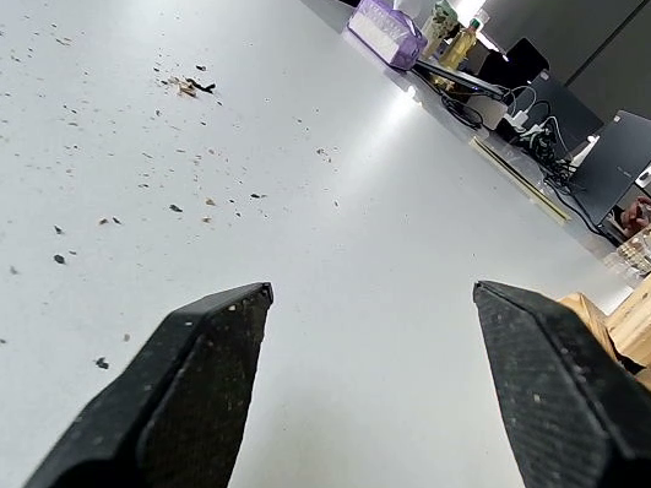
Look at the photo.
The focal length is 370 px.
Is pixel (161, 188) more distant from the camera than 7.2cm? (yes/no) yes
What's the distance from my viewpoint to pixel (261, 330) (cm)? It's 10.2cm away.
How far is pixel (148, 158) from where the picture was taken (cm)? 14.0cm.
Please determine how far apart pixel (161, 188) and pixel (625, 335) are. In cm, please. 23.0cm or so.
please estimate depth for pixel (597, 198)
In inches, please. Estimated at 33.0in.
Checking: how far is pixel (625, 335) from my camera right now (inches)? The depth is 7.1in.
